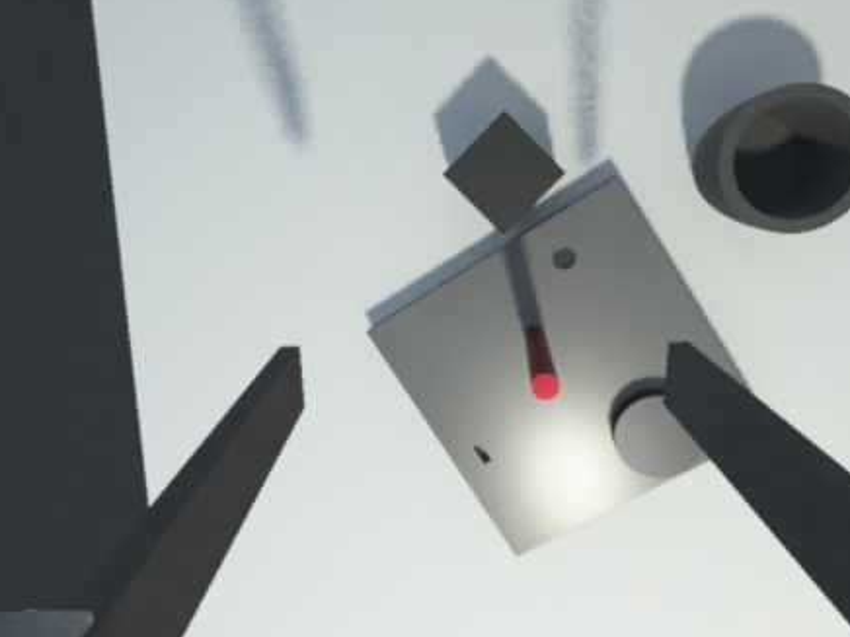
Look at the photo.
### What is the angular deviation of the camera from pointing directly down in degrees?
17

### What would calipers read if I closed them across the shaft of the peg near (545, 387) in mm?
9

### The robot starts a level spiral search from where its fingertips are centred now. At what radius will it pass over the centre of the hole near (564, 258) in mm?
37

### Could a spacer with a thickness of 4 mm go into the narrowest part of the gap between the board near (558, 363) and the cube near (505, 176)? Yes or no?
Yes.

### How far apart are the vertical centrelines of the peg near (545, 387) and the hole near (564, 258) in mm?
35

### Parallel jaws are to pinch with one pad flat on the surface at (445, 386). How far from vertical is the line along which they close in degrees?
0

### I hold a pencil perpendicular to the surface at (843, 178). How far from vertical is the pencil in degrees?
88

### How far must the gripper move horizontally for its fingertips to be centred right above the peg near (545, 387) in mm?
23

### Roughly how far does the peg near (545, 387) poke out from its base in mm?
59

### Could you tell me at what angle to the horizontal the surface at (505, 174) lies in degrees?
0

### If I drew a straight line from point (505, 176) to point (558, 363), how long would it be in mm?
86

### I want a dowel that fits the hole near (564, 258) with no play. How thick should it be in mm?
10

